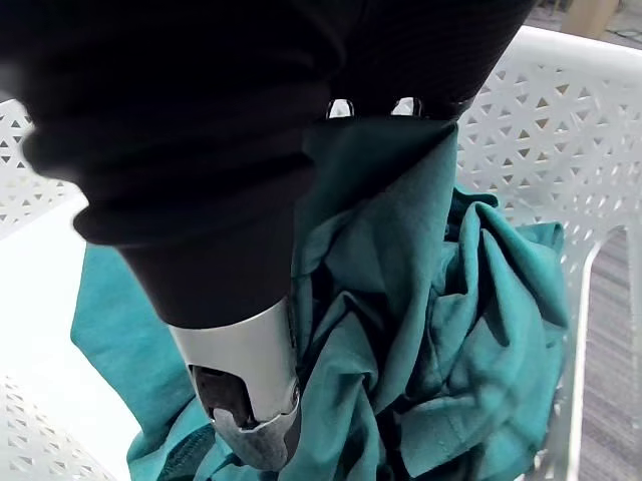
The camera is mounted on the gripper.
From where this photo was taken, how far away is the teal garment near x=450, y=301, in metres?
0.11 metres.
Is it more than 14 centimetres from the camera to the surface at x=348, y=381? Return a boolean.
False
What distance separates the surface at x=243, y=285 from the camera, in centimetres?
6 centimetres.
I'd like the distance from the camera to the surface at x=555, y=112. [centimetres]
17 centimetres.
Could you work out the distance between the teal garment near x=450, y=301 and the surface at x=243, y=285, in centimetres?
8 centimetres.
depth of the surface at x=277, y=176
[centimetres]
5 centimetres.
